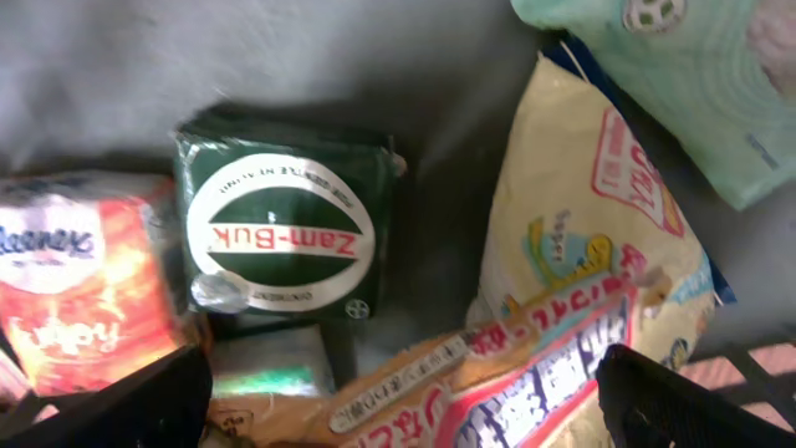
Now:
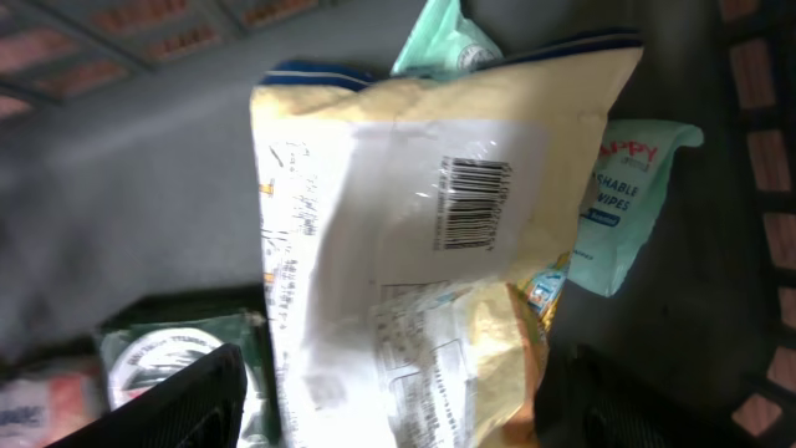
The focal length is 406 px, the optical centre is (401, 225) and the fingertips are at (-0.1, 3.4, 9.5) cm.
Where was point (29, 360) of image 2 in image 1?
[44, 169]
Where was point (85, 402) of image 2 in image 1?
[147, 235]
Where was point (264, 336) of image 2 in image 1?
[403, 188]
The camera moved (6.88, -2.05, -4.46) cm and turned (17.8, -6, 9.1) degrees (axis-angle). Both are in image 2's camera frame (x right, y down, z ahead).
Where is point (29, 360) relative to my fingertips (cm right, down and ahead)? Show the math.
Match in image 1: (44, 169)
Lens distortion: small
Corrected for the turn = (44, 169) rotated by (-17.8, 6, -9.1) degrees = (111, 346)
Parallax in x = 111 − 29 = 82 px
Pixels from centre = 111 − 401 = -290 px
Depth = (focal length × move right − pixels from centre × move ahead) / parallax = (406 × 6.88 − (-290) × (-4.46)) / 82 = (2793.28 − 1293.4) / 82 = 1499.88 / 82 = 18.3 cm
Right of the camera ≈ -17.0 cm
Down from the camera ≈ 6.2 cm
From the fingertips = (right, down, depth) − fingertips = (-17.0, 6.2, 18.3) − (-0.1, 3.4, 9.5) = (-16.9, 2.8, 8.8) cm
Would the fingertips close on that exact spot? no
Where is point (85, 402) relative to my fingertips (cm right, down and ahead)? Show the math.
Match in image 1: (147, 235)
Lens distortion: small
Corrected for the turn = (147, 235) rotated by (-17.8, 6, -9.1) degrees = (202, 400)
Parallax in x = 202 − 85 = 117 px
Pixels from centre = 202 − 401 = -199 px
Depth = (focal length × move right − pixels from centre × move ahead) / parallax = (406 × 6.88 − (-199) × (-4.46)) / 117 = (2793.28 − 887.54) / 117 = 1905.74 / 117 = 16.3 cm
Right of the camera ≈ -12.9 cm
Down from the camera ≈ 7.2 cm
From the fingertips = (right, down, depth) − fingertips = (-12.9, 7.2, 16.3) − (-0.1, 3.4, 9.5) = (-12.8, 3.8, 6.8) cm
Would the fingertips close on that exact spot? no
